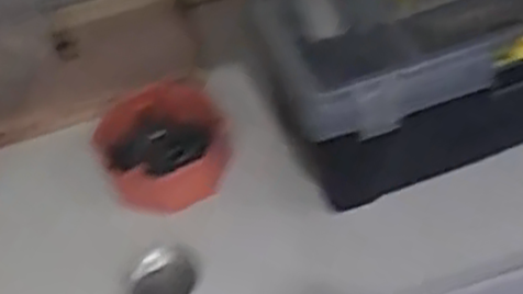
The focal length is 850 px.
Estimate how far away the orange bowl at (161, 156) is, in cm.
68.0
